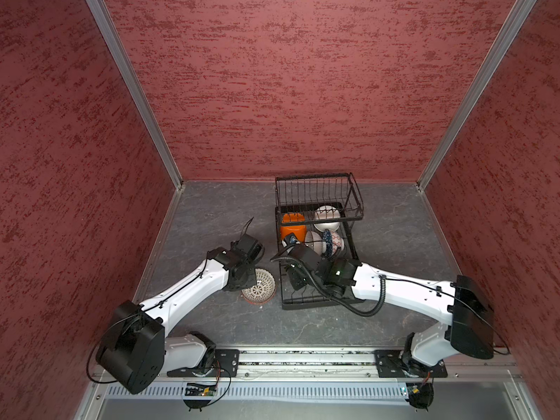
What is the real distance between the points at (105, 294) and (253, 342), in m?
0.481
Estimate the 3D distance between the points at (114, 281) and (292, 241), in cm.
60.5
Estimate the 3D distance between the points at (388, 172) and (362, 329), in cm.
72.6
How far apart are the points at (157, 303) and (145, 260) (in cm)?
64.3
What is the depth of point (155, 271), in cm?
94.7
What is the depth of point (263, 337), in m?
0.800
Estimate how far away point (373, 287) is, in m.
0.511
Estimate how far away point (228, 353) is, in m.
0.765
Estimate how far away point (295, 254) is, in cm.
60.0
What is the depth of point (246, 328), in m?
0.819
